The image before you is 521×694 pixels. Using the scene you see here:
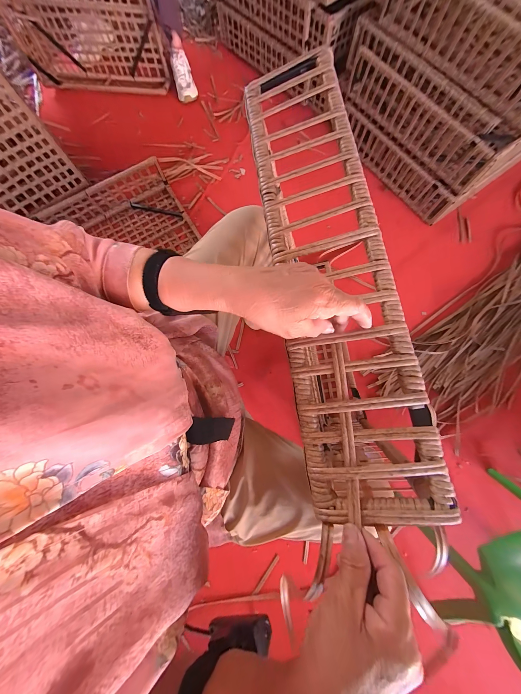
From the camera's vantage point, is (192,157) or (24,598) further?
(192,157)

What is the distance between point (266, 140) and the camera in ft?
1.13

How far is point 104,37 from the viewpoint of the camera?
1.08 m

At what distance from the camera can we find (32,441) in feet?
0.38

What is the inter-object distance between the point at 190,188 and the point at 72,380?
3.979 feet

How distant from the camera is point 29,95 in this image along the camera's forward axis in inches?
46.03

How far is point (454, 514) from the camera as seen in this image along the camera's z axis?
0.688 ft

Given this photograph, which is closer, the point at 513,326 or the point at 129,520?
the point at 129,520

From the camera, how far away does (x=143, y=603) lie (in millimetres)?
158

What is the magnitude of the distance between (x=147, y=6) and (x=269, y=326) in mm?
1769

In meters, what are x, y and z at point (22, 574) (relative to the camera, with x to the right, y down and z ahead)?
(-0.114, 0.109, 0.107)

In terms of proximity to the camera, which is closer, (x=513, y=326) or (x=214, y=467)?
(x=214, y=467)

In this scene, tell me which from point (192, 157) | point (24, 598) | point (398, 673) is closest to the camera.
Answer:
point (24, 598)

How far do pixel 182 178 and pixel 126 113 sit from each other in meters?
0.51

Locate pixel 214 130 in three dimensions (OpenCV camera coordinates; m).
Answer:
(-0.231, -1.089, 1.129)

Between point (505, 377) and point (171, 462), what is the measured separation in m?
1.24

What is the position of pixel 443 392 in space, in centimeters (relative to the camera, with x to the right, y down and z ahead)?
(70.8, 17.5, 86.9)

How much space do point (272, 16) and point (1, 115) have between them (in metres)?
1.17

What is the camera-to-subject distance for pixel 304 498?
35.8cm

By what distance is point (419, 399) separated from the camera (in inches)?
9.11

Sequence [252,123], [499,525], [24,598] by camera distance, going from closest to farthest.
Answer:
[24,598], [252,123], [499,525]

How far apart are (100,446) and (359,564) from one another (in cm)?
23.3

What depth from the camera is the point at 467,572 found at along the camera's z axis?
0.59 m
